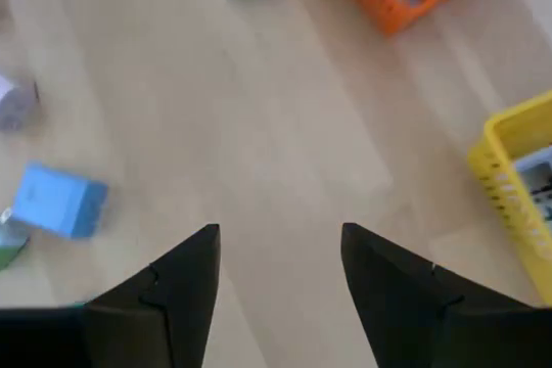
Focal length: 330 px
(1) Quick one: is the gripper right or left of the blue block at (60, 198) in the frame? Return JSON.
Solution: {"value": "right"}
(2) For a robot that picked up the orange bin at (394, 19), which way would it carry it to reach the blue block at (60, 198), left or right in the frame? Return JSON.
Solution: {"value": "left"}
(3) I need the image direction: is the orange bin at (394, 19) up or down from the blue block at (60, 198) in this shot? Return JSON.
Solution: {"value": "up"}
